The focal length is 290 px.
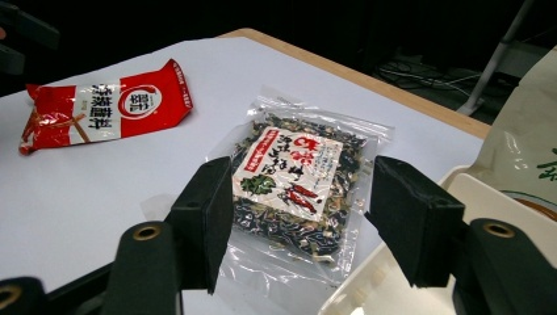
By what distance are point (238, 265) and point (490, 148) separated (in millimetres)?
238

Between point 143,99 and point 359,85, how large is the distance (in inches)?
13.44

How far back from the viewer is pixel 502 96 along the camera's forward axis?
5.522ft

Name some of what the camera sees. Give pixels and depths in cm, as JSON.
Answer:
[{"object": "red packet", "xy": [104, 104], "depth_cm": 41.7}]

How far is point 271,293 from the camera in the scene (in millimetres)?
231

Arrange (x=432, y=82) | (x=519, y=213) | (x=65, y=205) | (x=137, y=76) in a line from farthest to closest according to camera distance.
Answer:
(x=432, y=82), (x=137, y=76), (x=65, y=205), (x=519, y=213)

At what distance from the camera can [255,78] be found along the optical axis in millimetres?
488

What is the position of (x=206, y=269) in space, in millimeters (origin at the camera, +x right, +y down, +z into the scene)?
(-18, 28, 71)

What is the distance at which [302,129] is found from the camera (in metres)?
0.364

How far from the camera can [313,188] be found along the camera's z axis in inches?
11.58

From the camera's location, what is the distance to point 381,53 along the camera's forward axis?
1840 mm

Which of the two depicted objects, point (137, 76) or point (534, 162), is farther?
point (137, 76)

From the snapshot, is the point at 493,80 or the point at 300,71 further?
the point at 493,80

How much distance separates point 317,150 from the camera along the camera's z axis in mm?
336

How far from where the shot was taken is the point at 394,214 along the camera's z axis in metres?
0.084

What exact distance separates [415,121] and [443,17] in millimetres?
1813

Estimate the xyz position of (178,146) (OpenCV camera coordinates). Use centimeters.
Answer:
(-12.7, -1.4, 36.2)

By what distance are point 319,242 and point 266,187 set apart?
0.077m
